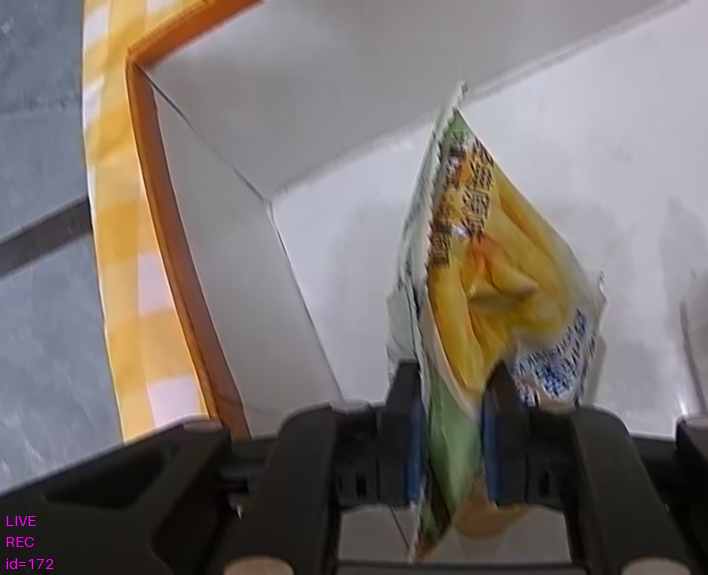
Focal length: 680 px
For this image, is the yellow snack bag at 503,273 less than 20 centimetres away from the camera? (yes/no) Yes.
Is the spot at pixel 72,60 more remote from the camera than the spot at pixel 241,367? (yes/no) Yes.
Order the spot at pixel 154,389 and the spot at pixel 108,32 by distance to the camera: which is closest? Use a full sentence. The nearer to the camera, of the spot at pixel 154,389 and the spot at pixel 108,32, is the spot at pixel 154,389.
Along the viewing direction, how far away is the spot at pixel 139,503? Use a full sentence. The spot at pixel 139,503 is at a depth of 7.6 centimetres.
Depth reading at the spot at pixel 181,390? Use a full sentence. The spot at pixel 181,390 lies at roughly 27.8 centimetres from the camera.
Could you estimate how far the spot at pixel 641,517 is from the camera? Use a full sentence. The estimated depth of the spot at pixel 641,517 from the camera is 6.9 centimetres.
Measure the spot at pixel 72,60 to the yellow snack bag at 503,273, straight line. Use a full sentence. In the real scene, the spot at pixel 72,60 and the yellow snack bag at 503,273 are separated by 103.8 centimetres, point to point.
